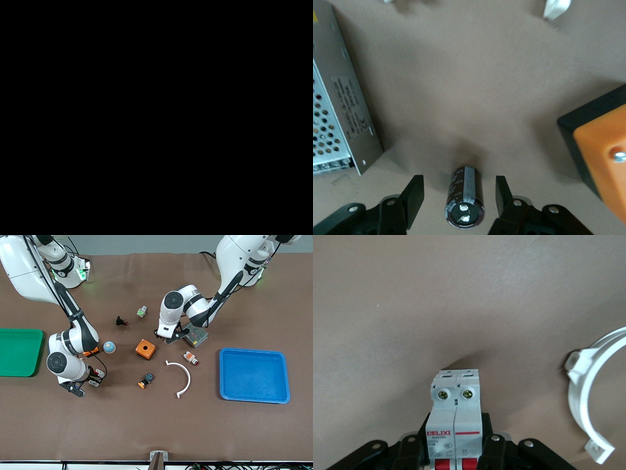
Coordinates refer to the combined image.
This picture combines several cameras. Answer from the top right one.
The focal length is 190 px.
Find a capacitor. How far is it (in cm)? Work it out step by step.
Pixel: (465, 202)
Edges: (447, 197), (481, 197)
Size in pixels = 481 - 447 = 34 px
Physical size: about 2.5 cm
Distance = focal length * physical size / size in pixels = 190 * 2.5 / 34 = 14.0 cm
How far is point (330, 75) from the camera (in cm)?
12.6
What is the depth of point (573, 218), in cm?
9.9
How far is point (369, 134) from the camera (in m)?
0.155
